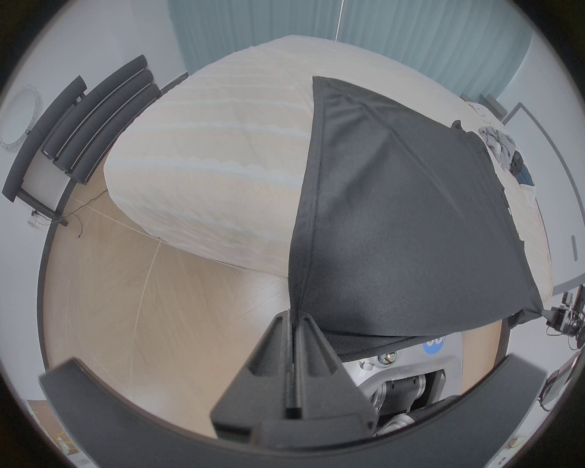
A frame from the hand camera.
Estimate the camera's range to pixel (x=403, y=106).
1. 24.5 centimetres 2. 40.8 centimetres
1. 24.5 centimetres
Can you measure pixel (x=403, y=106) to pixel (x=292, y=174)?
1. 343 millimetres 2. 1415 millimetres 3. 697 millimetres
1. 343 millimetres
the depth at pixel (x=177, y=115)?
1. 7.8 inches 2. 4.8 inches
1. 7.8 inches
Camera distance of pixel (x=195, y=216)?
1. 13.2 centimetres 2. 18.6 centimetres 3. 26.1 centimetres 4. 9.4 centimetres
2. 18.6 centimetres
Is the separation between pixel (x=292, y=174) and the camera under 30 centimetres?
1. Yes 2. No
1. Yes
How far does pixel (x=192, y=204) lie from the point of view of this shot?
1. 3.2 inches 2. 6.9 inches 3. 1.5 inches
2. 6.9 inches
